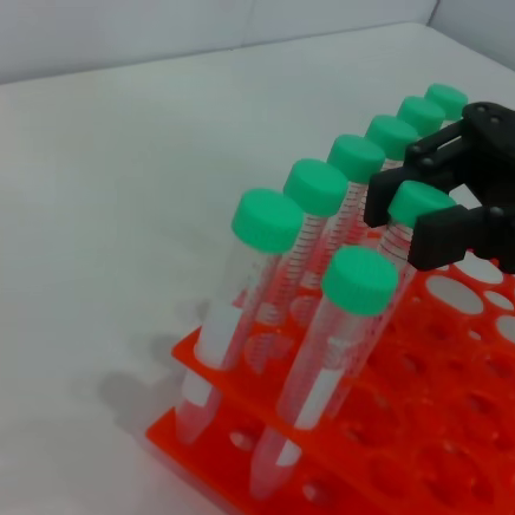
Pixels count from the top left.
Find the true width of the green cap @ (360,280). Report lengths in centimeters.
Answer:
Something like 1.9 cm.
